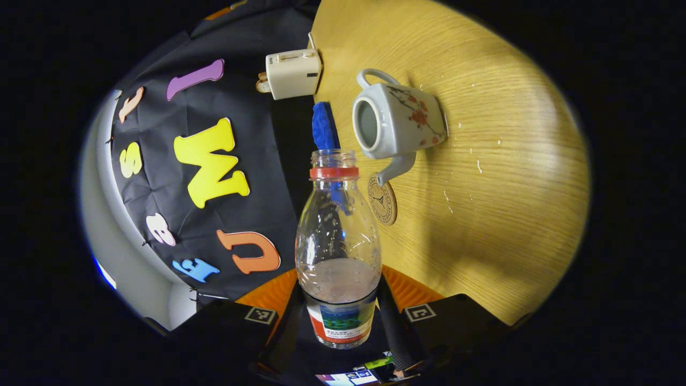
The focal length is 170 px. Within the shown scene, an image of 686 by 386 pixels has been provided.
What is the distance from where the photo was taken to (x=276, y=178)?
56.5 cm

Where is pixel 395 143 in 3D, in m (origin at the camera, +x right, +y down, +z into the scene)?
(0.044, -0.048, 0.128)

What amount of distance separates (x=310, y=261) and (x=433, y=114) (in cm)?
17.8

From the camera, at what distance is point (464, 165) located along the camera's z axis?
0.463 feet

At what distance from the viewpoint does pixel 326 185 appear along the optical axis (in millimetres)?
93

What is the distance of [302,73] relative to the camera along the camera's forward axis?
1.007ft

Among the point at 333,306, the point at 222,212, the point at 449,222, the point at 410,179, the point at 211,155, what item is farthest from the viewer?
the point at 222,212

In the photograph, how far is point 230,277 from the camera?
0.66m

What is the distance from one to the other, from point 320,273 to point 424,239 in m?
0.20

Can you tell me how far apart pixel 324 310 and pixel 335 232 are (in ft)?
0.21

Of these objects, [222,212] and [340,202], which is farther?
[222,212]

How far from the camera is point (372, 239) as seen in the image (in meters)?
0.10

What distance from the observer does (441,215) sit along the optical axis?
19.1cm

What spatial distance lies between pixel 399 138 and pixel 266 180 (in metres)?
0.54

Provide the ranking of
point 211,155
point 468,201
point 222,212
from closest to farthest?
point 468,201 < point 211,155 < point 222,212

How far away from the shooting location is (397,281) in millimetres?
101

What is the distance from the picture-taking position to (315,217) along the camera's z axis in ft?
0.31

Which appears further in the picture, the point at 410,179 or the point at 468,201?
the point at 410,179

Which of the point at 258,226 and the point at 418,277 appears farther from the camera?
the point at 258,226

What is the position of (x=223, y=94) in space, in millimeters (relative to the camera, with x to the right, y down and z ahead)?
(-427, -412, 392)

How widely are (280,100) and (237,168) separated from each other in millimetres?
314

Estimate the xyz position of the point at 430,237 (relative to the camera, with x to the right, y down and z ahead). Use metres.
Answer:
(0.131, 0.070, 0.219)

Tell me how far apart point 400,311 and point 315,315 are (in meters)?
0.06
